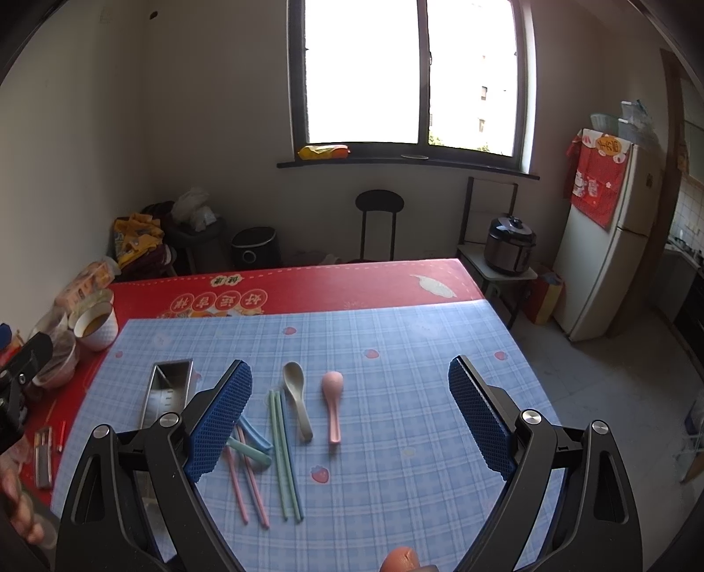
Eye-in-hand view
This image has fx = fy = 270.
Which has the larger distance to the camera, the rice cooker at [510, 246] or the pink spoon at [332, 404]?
The rice cooker
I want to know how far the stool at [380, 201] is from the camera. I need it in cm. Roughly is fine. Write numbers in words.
One hundred thirty centimetres
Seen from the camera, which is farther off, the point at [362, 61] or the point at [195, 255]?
The point at [195, 255]
